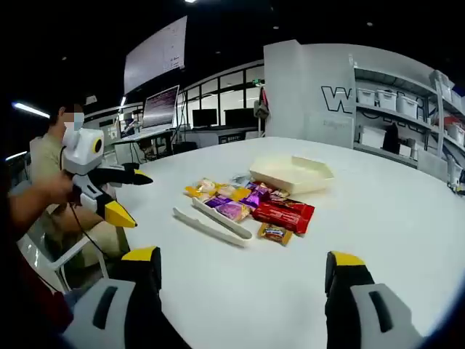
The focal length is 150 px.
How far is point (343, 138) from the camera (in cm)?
100.2
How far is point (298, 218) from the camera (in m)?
0.208
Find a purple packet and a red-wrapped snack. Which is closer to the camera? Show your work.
Purple packet: at (219, 200), depth: about 25.8 cm
Red-wrapped snack: at (272, 214), depth: about 22.2 cm
Depths: 22.2 < 25.8
Closer: red-wrapped snack
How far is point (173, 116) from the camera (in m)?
0.684
